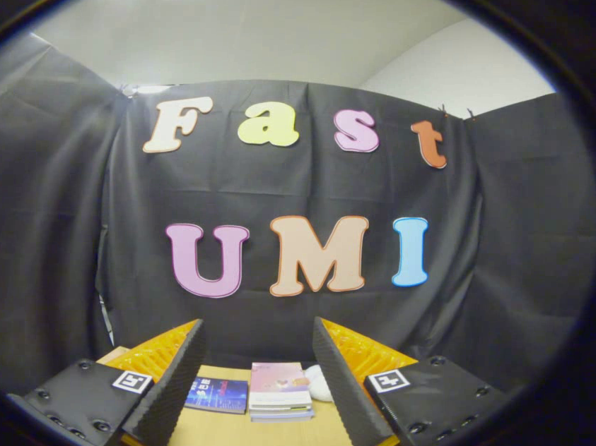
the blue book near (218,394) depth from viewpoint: 44.6 centimeters
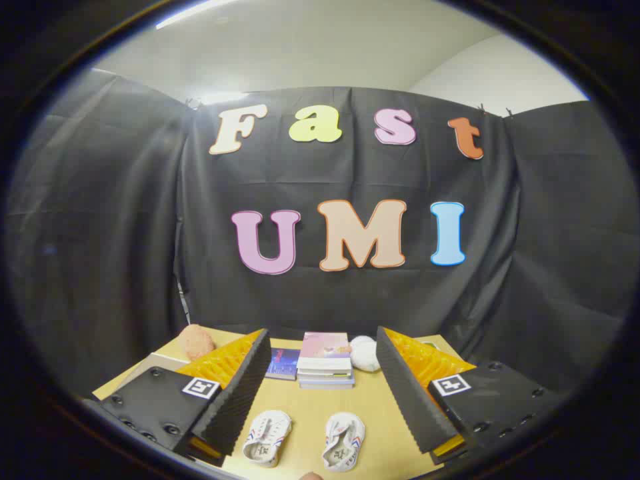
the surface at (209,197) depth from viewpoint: 93.2 centimeters
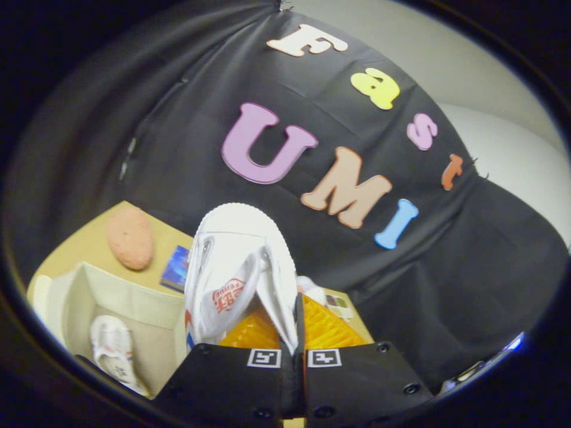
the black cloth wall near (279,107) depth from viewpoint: 64.6 centimeters
